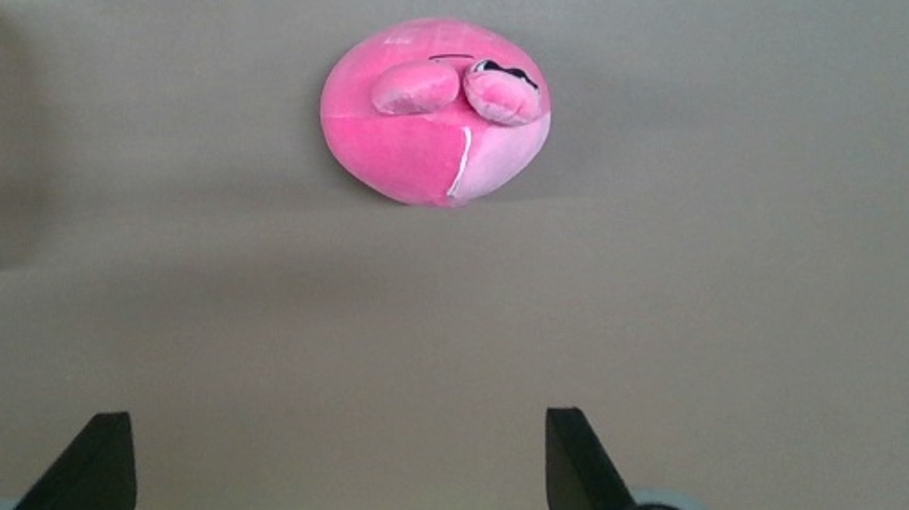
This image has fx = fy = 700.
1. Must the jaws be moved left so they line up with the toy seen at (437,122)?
Nope
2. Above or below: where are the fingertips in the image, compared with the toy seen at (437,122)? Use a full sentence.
The fingertips appear below the toy seen at (437,122) in the image.
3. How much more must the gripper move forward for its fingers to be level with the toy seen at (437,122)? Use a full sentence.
For the fingertips to be even with the toy seen at (437,122), the arm must advance 0.348 metres.
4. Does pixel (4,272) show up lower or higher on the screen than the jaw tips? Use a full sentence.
Pixel (4,272) is higher in the picture.
